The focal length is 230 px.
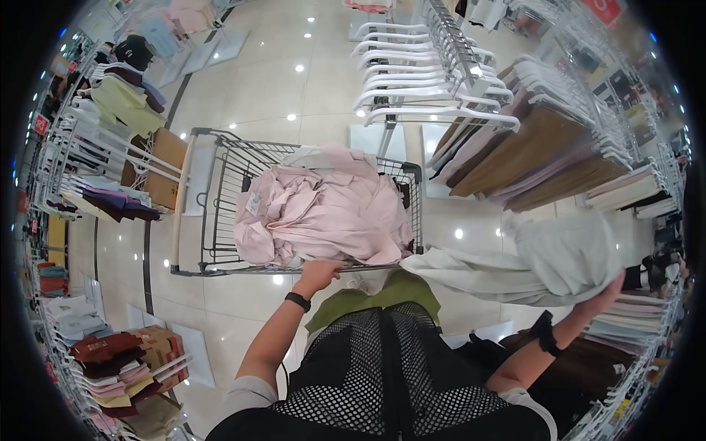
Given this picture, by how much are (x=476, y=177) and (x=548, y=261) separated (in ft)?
2.850

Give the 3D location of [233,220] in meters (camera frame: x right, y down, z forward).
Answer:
(-0.440, 0.014, 0.726)

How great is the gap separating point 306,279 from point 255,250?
268 millimetres

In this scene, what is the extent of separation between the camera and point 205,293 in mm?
1370

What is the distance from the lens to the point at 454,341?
4.457 feet

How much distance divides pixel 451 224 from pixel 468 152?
1.114 meters

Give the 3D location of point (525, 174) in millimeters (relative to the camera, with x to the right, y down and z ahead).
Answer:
(880, -217, 925)

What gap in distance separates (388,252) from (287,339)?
0.408m

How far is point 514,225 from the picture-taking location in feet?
1.581

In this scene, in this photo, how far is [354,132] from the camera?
1.615 meters

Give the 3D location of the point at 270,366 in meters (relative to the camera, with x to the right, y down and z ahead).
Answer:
(-0.190, 0.330, 0.393)

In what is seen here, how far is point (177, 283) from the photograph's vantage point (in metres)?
1.256

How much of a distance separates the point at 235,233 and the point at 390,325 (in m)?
0.583

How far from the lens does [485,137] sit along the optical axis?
30.20 inches

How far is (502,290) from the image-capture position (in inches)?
19.61

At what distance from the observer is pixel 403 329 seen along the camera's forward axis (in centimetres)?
38.5

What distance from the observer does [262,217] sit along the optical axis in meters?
0.833

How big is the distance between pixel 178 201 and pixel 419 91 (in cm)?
75.6
